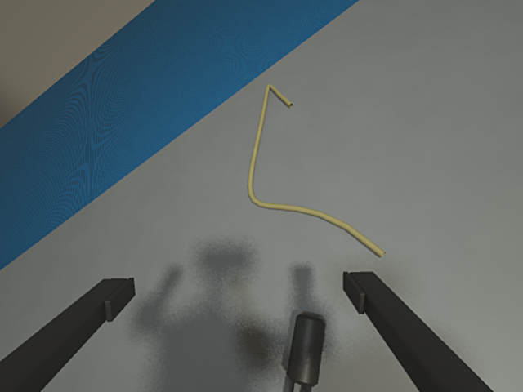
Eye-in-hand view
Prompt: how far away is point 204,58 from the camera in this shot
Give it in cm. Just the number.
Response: 219.2

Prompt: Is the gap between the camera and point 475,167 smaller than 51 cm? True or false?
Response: True.

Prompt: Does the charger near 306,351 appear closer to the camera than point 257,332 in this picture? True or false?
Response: True.

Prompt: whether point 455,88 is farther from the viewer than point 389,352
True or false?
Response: True.

